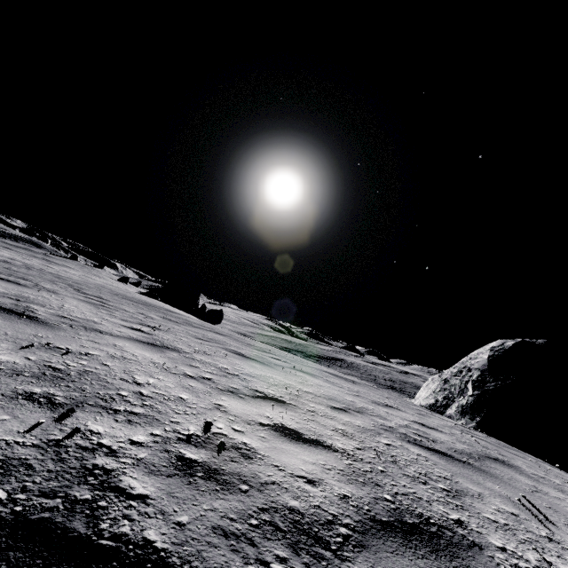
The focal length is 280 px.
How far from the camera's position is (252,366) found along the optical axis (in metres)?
5.60

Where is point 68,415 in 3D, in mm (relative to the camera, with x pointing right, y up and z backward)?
(-1288, -789, -1699)

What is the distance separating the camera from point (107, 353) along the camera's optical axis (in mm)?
3229

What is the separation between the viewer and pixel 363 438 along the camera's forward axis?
322cm

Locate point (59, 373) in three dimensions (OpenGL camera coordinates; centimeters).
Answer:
(-180, -71, -227)

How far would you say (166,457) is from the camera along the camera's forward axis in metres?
1.58

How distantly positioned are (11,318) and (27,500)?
339 centimetres

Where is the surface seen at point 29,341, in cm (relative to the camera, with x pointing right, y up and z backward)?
(-252, -57, -281)

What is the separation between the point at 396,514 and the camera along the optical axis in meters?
1.81

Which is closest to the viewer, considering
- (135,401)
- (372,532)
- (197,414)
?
(372,532)

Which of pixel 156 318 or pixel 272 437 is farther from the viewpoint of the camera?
pixel 156 318

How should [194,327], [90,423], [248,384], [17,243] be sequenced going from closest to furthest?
1. [90,423]
2. [248,384]
3. [194,327]
4. [17,243]

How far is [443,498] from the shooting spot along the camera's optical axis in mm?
2320

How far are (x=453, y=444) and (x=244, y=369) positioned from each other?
367 cm

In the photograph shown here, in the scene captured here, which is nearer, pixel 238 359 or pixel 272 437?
pixel 272 437

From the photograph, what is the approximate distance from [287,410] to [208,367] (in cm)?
148

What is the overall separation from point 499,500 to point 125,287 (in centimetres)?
4299

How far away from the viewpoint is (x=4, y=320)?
3.24 m

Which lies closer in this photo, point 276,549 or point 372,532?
point 276,549

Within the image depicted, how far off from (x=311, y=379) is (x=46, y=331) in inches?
198

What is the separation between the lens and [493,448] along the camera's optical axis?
5836mm

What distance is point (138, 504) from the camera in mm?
1192

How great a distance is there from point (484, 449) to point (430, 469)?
3.18m
